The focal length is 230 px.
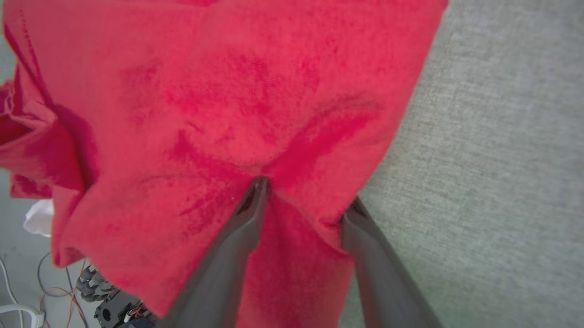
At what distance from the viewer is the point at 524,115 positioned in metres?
0.07

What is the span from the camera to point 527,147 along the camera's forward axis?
0.219ft

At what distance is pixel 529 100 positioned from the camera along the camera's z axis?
2.58 inches

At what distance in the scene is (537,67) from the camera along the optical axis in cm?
6.3

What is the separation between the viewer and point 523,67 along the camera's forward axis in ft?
0.21
